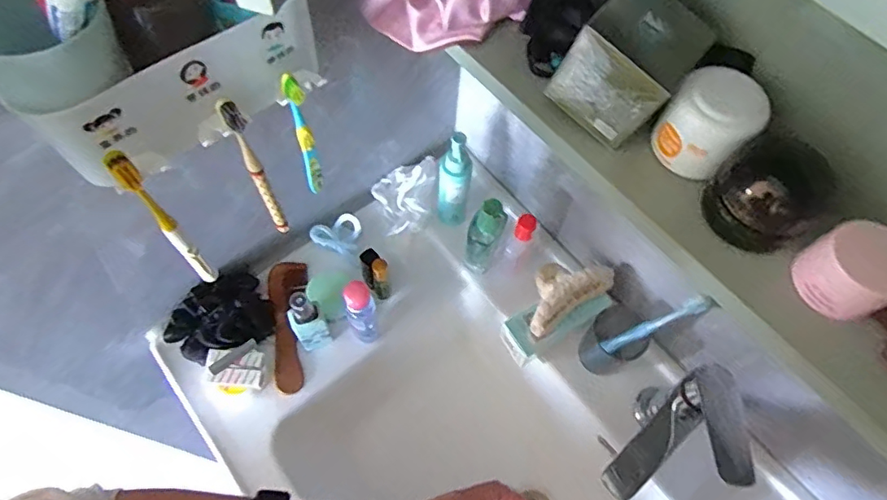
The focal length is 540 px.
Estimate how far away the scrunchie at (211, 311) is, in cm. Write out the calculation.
Opposite edges: (165, 342), (267, 299)
True size parallel to the image plane ≈ 13.3 cm
Size in pixels = √((267 - 165)² + (342 - 299)²) = 111 px
Depth = focal length · true size / size in pixels = 540 · 13.3 / 111 = 64.7 cm
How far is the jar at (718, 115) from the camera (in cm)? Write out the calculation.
Opposite edges: (663, 165), (751, 77)
True size parallel to the image plane ≈ 8.5 cm
Size in pixels = √((751 - 663)² + (165 - 77)²) = 124 px
Depth = focal length · true size / size in pixels = 540 · 8.5 / 124 = 37.0 cm
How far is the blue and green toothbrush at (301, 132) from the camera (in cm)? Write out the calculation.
Opposite edges: (287, 72), (320, 190)
True size parallel to the image plane ≈ 10.3 cm
Size in pixels = √((320 - 287)² + (190 - 72)²) = 123 px
Depth = focal length · true size / size in pixels = 540 · 10.3 / 123 = 45.2 cm
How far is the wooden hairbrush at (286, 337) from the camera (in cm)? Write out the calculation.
Opposite edges: (287, 262), (287, 394)
True size parallel to the image plane ≈ 16.5 cm
Size in pixels = 394 - 262 = 132 px
Depth = focal length · true size / size in pixels = 540 · 16.5 / 132 = 67.5 cm
